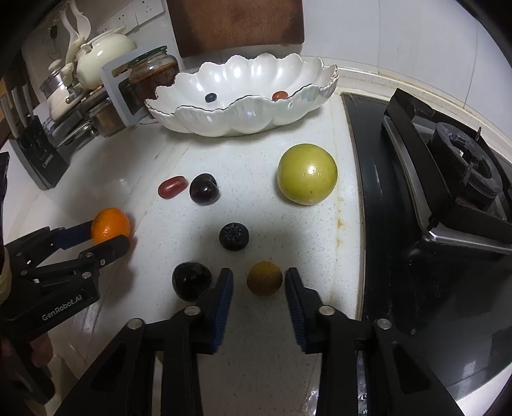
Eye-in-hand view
(1) If the frame were rotated by one half-turn, where would the yellow-green round fruit @ x=306, y=171 sit relative to the gas stove @ x=418, y=187, right or left?
A. right
B. left
Solution: A. right
(2) Which of the gas stove @ x=418, y=187 or the small brown-yellow fruit @ x=265, y=276 leaves more empty space between itself and the top of the image?
A. the small brown-yellow fruit
B. the gas stove
Solution: A. the small brown-yellow fruit
(3) Does nudging the yellow-green round fruit @ x=306, y=171 on its right side, as the camera sees it, move it farther or closer, relative to the gas stove @ x=418, y=187?
A. closer
B. farther
Solution: B. farther
(4) If a loop walks image rows from top to bottom, which of the small brown-yellow fruit @ x=265, y=276 or the yellow-green round fruit @ x=306, y=171 does it hit last?
A. the yellow-green round fruit
B. the small brown-yellow fruit
Solution: B. the small brown-yellow fruit
